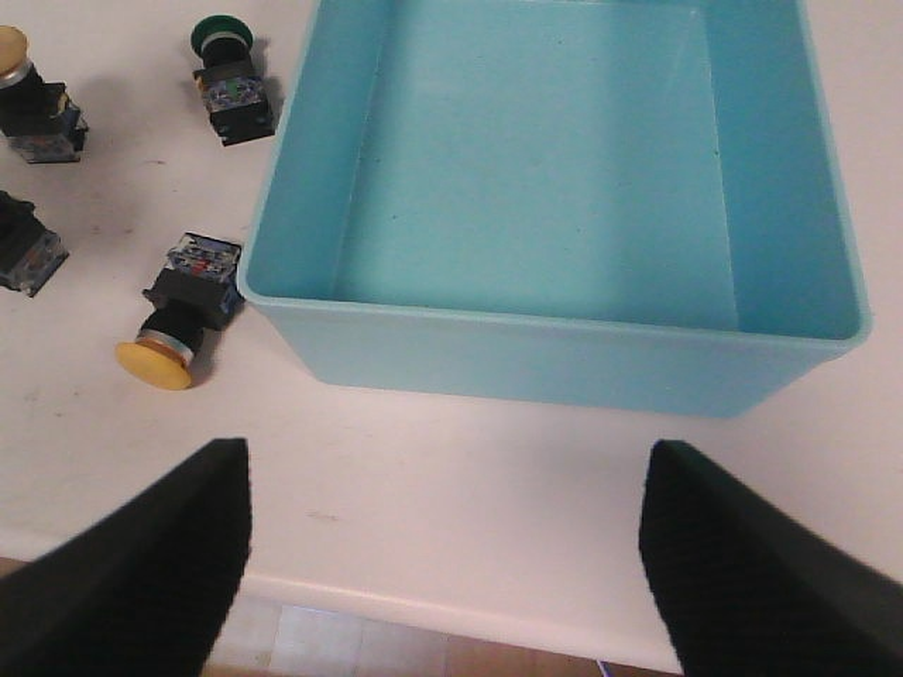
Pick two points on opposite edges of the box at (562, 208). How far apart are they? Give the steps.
True size ≈ 23.2 cm
Edge pixels: (260, 208), (844, 208)
Apparent size = 844 − 260 = 584 px
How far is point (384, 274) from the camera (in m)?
0.382
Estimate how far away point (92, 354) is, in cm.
36.5
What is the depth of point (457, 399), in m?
0.350
